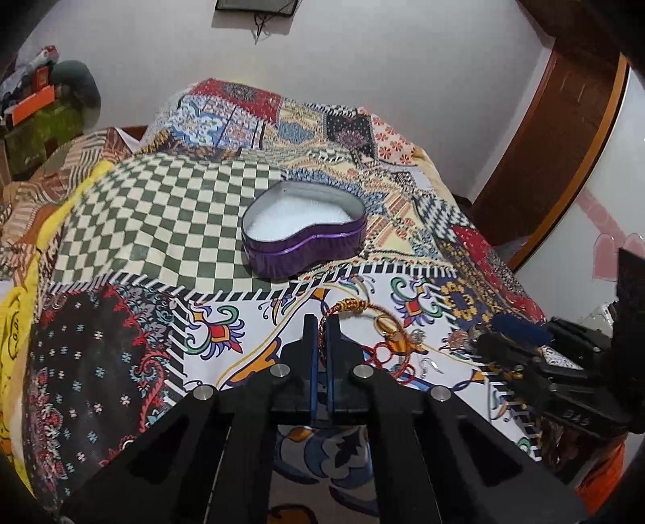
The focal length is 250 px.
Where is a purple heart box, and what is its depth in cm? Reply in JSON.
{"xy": [283, 257], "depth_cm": 17.4}
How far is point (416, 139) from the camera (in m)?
1.512
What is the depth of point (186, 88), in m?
0.463
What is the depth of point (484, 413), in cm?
10.3
